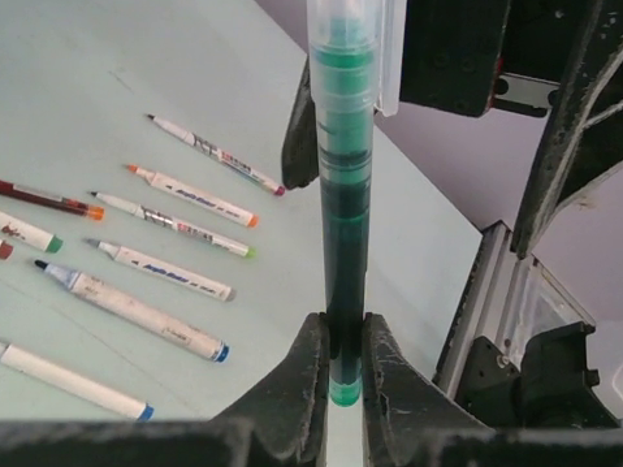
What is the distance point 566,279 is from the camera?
75.8 centimetres

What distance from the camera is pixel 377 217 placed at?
0.604 meters

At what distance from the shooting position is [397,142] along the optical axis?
0.747 metres

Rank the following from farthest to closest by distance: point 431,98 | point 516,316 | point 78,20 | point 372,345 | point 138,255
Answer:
1. point 516,316
2. point 78,20
3. point 138,255
4. point 431,98
5. point 372,345

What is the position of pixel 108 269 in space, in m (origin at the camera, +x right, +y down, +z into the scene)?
(-0.140, 0.026, 0.399)

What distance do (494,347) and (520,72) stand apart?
0.449 meters

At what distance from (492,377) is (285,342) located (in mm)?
236

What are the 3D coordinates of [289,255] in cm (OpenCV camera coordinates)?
(-1.8, 2.0, 50.3)

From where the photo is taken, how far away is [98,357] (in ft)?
1.205

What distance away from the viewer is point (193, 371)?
39.8cm

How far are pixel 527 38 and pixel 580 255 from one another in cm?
62.0

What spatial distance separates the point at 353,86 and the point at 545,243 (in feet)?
2.382

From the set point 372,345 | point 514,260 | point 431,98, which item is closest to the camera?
point 372,345

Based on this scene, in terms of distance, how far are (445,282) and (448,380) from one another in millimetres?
123

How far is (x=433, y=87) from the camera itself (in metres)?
0.200

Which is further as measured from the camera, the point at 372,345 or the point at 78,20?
the point at 78,20

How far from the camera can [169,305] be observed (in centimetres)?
41.3

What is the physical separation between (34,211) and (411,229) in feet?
1.258

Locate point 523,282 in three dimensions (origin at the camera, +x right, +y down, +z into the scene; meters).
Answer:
(0.278, 0.065, 0.710)

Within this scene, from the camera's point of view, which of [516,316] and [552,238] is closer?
[516,316]

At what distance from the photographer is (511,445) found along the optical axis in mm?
33

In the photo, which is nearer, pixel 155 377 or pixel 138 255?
pixel 155 377

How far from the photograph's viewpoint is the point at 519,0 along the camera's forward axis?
0.185 metres
